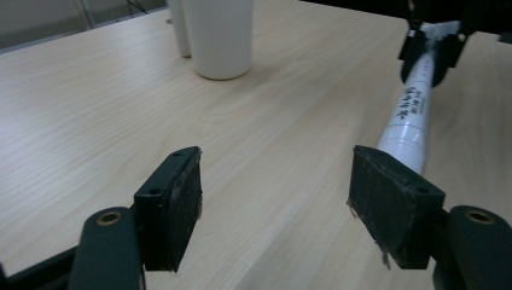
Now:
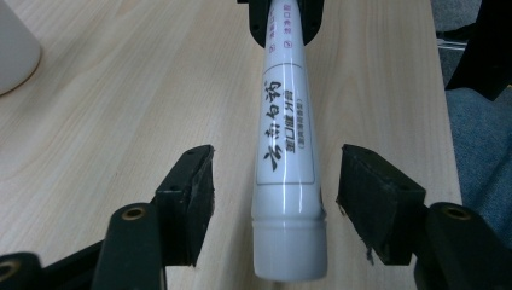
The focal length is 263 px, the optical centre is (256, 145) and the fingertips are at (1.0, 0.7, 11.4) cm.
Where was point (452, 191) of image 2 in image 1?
out of view
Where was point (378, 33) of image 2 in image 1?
[494, 110]
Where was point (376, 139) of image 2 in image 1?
[484, 182]
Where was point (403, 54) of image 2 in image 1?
out of view
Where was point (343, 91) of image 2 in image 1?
[457, 137]
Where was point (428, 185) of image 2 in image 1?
out of view
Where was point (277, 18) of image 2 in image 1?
[419, 65]
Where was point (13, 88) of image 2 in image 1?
[231, 78]
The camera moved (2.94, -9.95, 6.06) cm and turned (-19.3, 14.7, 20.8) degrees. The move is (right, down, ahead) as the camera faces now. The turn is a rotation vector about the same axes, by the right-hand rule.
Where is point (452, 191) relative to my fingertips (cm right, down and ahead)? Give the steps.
In image 1: out of view, so can't triangulate
Depth by eye ≈ 14.1 cm
Right of the camera = (x - centre x) * depth / focal length = (452 - 256) * 14.1 / 263 = 10.5 cm
Down from the camera = (y - centre y) * depth / focal length = (191 - 145) * 14.1 / 263 = 2.5 cm
From the fingertips = (right, down, depth) - fingertips = (10.5, 2.5, 14.1) - (1.0, 0.7, 11.4) = (9.5, 1.8, 2.7) cm
Would closing now pinch that exact spot? no
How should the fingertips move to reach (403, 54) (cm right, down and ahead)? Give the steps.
In image 1: out of view, so can't triangulate
Depth by eye ≈ 19.0 cm
Right of the camera ≈ 10.8 cm
Down from the camera ≈ -6.6 cm
From the fingertips = (right, down, depth) - fingertips = (10.8, -6.6, 19.0) - (1.0, 0.7, 11.4) = (9.8, -7.3, 7.6) cm
Would closing now pinch that exact spot? no
